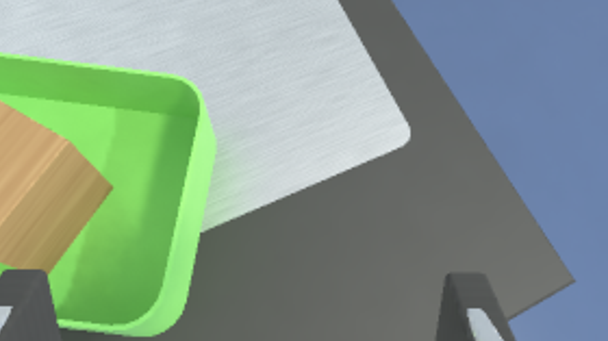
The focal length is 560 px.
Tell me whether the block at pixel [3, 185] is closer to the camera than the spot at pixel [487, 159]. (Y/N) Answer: Y
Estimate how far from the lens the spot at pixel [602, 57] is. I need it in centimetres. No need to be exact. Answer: 141 centimetres.
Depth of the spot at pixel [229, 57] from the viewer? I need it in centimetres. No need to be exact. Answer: The spot at pixel [229, 57] sits about 36 centimetres away.
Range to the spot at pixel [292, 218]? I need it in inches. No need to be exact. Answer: Approximately 13 inches.
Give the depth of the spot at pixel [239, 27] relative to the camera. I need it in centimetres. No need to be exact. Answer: Its depth is about 36 centimetres.
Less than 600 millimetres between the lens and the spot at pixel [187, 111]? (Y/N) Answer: Y
